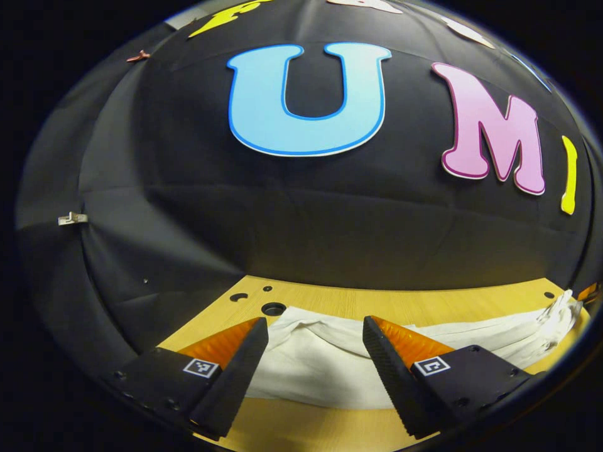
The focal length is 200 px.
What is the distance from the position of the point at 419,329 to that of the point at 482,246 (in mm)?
254

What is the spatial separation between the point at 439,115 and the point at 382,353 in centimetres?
39.3

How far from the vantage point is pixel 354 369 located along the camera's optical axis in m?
0.210

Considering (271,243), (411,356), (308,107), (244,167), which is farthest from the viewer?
(271,243)

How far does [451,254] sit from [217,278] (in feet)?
1.931

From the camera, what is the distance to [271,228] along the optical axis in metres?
0.414

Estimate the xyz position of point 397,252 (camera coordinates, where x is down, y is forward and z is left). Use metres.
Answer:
(0.060, 0.372, -0.194)

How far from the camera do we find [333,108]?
281 mm

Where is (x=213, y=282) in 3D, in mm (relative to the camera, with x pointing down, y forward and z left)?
(177, 502, 246)

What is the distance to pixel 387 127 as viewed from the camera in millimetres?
275

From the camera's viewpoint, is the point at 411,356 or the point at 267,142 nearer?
the point at 411,356

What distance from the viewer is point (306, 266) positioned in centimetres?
44.6

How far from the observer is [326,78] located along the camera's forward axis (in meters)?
0.264

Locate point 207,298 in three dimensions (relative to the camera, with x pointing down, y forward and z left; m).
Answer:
(0.231, 0.494, 0.270)

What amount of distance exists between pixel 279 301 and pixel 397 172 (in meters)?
0.377

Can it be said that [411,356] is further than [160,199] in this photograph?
No

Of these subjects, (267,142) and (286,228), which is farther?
(286,228)

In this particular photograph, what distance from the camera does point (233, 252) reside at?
476mm

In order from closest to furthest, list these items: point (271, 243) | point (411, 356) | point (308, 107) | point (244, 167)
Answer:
1. point (411, 356)
2. point (308, 107)
3. point (244, 167)
4. point (271, 243)

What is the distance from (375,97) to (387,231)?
28.2 cm

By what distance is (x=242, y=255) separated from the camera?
47.5 centimetres

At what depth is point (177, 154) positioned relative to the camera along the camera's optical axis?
0.379 meters

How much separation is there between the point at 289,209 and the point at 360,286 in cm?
26.2
